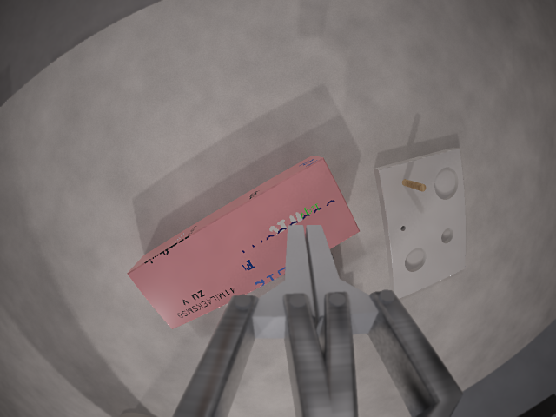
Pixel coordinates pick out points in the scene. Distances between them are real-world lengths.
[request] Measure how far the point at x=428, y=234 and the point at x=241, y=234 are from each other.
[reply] 14 cm
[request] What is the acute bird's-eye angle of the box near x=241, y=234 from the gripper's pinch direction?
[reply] 30°
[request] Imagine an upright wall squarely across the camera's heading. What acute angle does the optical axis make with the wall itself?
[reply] 14°
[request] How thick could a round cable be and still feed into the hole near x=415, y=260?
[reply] 2 cm
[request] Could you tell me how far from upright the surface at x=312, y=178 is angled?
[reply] 90°
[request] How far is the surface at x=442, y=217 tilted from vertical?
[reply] 90°
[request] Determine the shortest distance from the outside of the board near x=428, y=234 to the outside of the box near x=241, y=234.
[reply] 3 cm
